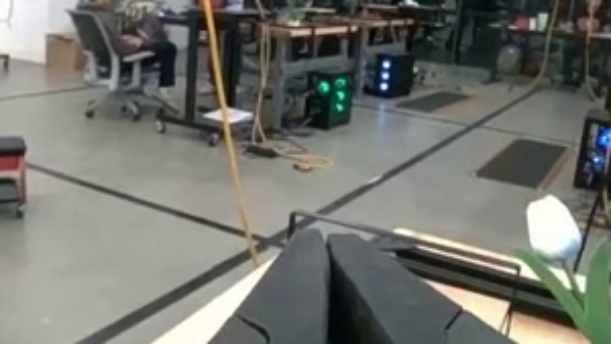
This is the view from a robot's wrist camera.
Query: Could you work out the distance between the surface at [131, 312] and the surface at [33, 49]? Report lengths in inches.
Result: 166.2
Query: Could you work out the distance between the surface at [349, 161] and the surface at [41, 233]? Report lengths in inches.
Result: 79.0
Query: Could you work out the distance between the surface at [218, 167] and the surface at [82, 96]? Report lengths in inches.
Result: 75.7
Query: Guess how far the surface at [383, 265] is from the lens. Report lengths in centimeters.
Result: 9.2
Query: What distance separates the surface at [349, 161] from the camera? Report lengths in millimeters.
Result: 4211
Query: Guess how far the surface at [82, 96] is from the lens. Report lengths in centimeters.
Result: 521.0
